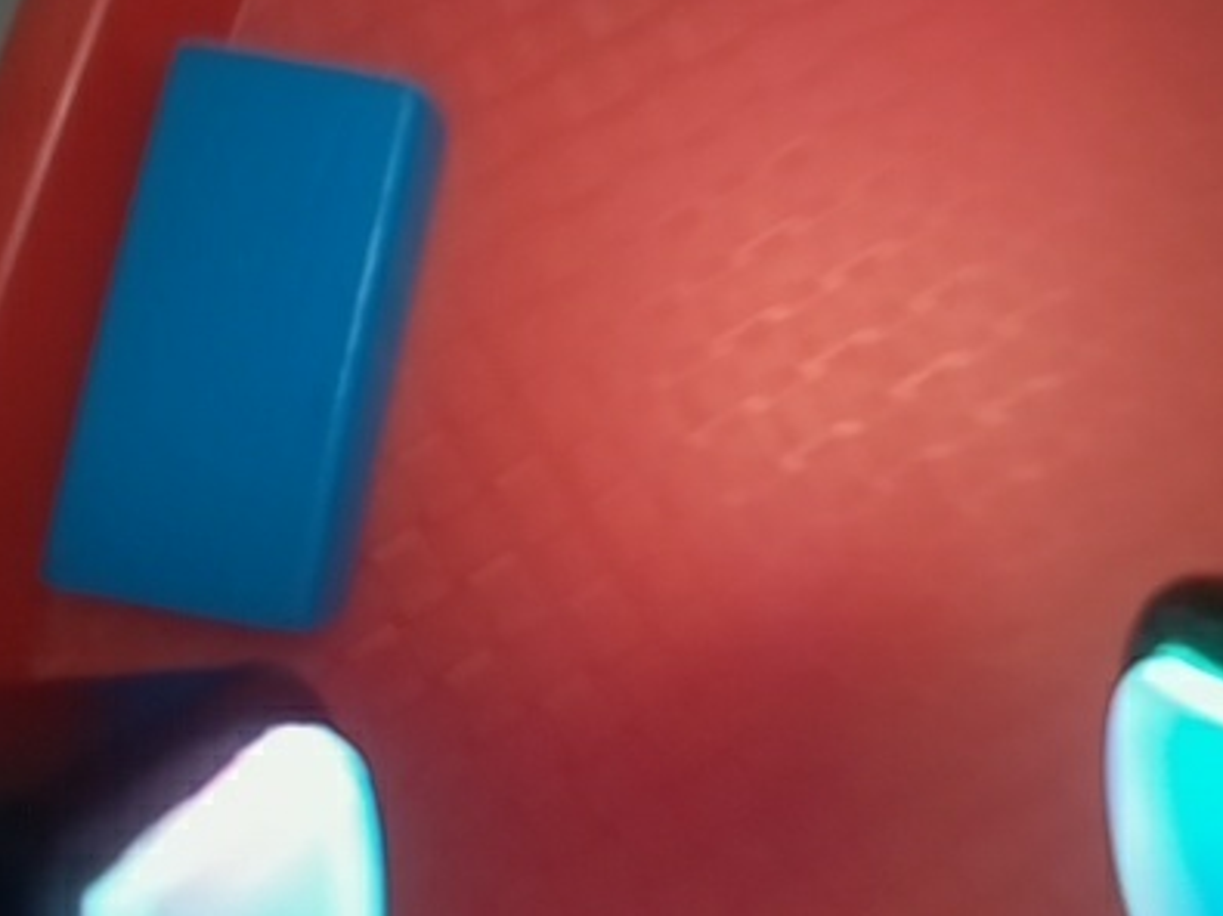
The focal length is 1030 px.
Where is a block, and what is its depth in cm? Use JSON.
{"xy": [246, 335], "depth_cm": 10.2}
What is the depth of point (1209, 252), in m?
0.133
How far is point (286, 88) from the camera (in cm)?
10.5
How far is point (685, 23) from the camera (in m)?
0.125
